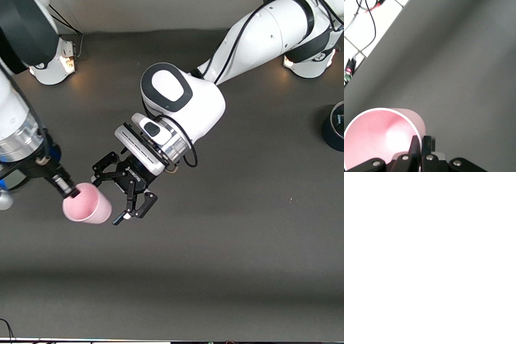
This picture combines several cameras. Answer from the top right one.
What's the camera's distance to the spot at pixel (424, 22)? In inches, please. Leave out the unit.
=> 23.0
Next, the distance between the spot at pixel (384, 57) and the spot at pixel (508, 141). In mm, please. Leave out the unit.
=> 534
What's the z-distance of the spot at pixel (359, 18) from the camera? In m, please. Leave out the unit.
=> 0.636
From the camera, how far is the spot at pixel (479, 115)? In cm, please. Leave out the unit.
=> 57.3
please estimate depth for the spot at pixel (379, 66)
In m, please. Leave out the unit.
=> 0.636
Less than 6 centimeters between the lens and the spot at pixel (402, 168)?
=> No
